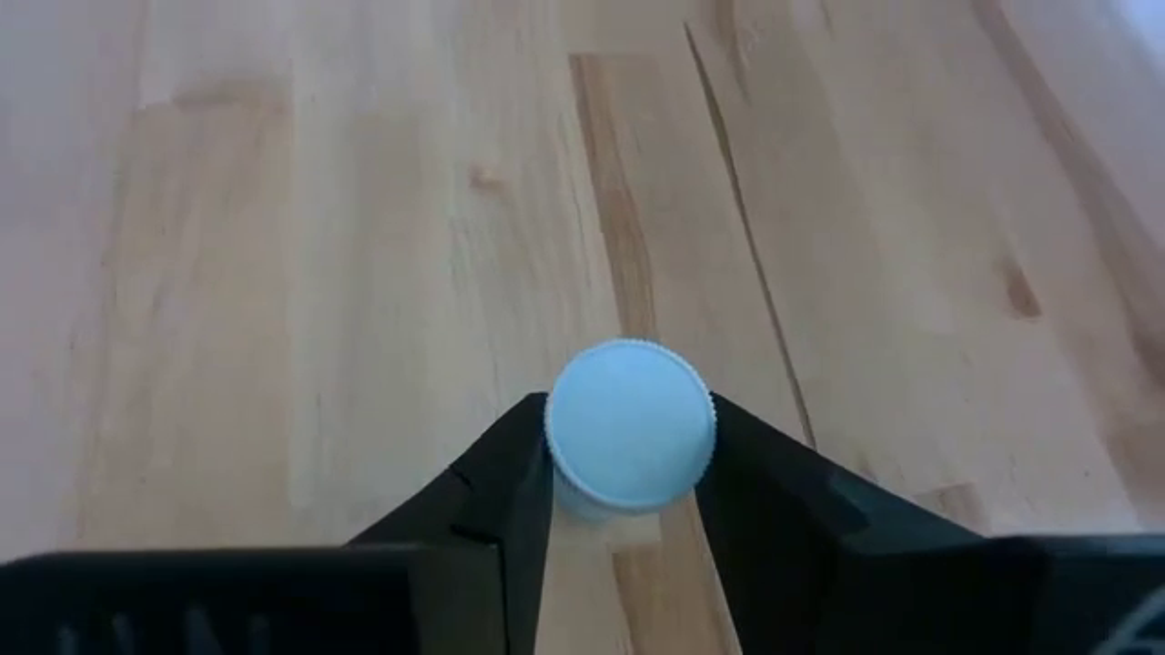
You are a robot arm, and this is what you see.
Does the bluish-white cap measure less than 5.2 cm from side to side? Answer: Yes.
Estimate depth: the bluish-white cap. [centimetres] Answer: 8.8 cm.
